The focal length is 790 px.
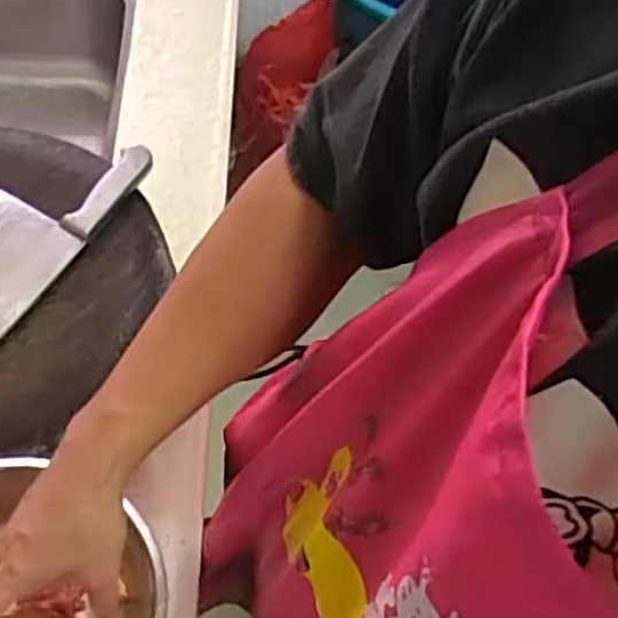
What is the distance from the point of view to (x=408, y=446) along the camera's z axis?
13.04 inches

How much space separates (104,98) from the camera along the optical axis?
1109 mm

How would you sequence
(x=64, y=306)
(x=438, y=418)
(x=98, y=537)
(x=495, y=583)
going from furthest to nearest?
1. (x=64, y=306)
2. (x=98, y=537)
3. (x=438, y=418)
4. (x=495, y=583)

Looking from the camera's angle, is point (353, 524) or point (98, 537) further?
point (98, 537)

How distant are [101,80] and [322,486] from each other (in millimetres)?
858

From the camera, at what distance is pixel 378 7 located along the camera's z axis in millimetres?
1266

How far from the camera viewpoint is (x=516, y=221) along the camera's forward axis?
0.921 feet

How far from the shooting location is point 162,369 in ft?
1.510

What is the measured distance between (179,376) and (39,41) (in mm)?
808

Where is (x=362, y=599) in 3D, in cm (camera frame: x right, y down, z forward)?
(2.4, 13.8, 37.7)

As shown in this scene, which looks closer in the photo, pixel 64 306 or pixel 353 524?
pixel 353 524

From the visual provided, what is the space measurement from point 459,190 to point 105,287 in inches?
17.37

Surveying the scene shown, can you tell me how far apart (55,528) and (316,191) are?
249 millimetres

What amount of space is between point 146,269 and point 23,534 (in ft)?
1.004

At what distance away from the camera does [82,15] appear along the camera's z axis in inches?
41.66

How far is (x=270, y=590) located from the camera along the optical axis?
489 mm

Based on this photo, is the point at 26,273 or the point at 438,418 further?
the point at 26,273

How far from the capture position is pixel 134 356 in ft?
1.520

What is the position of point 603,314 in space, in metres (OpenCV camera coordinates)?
(0.080, 0.003, 0.245)

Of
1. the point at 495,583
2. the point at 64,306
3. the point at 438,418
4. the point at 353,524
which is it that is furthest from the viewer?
the point at 64,306

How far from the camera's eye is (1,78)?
1.109 m

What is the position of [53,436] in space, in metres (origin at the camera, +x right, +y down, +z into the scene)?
(-0.212, 0.106, 0.626)

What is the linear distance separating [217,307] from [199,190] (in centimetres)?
36.7
